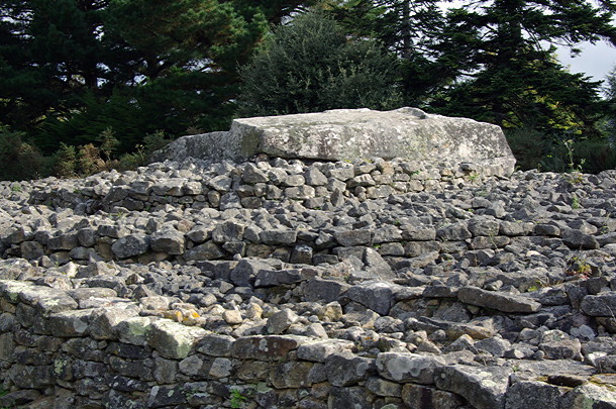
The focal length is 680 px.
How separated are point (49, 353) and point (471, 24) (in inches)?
514

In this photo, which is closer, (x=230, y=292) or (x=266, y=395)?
(x=266, y=395)

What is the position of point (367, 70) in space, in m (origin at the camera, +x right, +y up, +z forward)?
(1.16, 2.63, 13.30)

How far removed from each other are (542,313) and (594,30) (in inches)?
524

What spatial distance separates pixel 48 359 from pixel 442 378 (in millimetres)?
2787

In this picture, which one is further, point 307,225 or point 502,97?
point 502,97

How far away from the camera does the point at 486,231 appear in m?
5.53

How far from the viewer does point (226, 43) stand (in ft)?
58.7

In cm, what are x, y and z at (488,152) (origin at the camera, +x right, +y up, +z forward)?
(260, 74, 984)

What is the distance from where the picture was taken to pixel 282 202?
23.2ft

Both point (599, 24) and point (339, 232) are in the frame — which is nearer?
point (339, 232)

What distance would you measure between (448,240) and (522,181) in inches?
128

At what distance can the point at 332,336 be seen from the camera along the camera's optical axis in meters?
3.68

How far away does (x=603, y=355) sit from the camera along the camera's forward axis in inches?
117

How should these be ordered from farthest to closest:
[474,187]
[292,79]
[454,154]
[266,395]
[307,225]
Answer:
1. [292,79]
2. [454,154]
3. [474,187]
4. [307,225]
5. [266,395]

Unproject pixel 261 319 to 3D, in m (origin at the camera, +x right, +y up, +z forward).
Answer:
(-0.29, -0.70, 4.17)

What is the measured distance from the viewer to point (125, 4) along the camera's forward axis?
1645 cm

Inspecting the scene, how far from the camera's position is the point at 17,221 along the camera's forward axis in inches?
283

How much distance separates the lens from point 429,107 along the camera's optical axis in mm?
14889

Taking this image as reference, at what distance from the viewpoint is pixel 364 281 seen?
15.1 feet

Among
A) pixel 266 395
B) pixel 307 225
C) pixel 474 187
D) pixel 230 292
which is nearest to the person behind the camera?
pixel 266 395

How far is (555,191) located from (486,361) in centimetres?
475

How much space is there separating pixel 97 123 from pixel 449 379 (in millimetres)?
14939
